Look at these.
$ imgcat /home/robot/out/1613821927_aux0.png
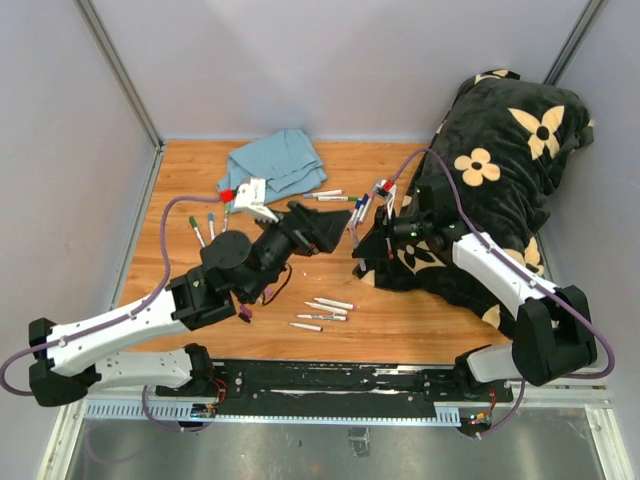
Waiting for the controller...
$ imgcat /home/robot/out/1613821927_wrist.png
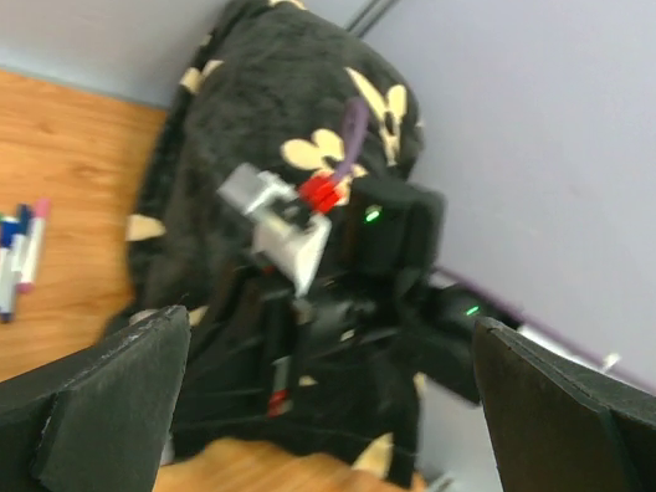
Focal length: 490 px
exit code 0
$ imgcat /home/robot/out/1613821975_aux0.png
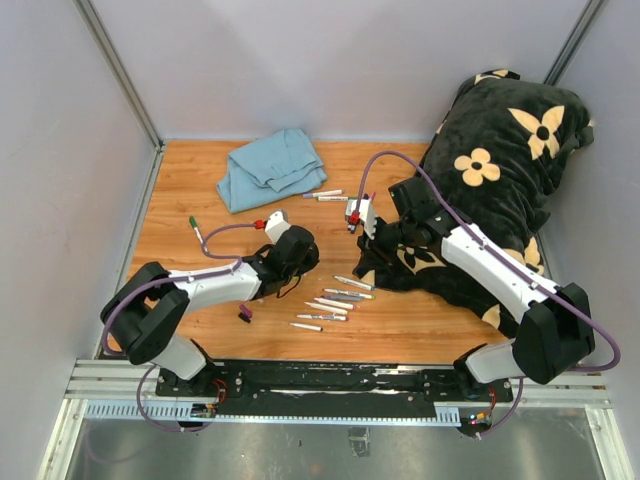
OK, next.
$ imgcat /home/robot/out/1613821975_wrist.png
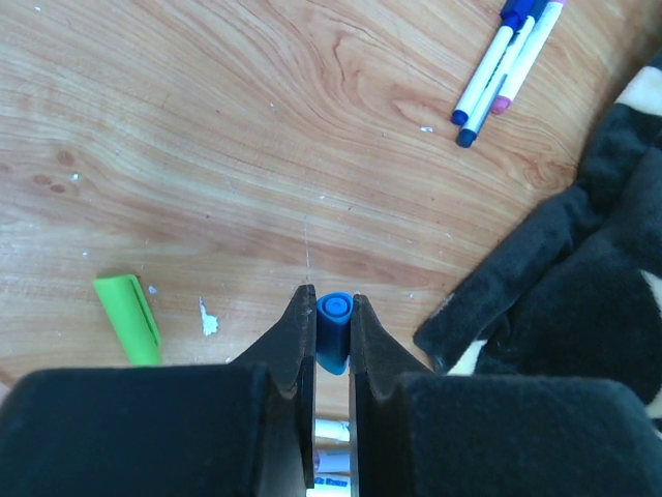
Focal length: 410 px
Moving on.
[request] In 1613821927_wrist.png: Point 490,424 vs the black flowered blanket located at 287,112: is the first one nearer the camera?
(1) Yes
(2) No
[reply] (1) Yes
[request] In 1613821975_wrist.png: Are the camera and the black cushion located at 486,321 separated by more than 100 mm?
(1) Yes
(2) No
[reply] (1) Yes
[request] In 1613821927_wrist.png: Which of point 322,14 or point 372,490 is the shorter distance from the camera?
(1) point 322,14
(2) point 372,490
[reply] (2) point 372,490
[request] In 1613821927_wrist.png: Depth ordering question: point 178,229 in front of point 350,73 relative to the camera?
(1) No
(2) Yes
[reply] (2) Yes
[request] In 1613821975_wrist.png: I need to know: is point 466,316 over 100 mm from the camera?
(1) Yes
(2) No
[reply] (1) Yes
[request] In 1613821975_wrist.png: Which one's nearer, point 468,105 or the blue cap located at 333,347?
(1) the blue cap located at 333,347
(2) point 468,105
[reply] (1) the blue cap located at 333,347
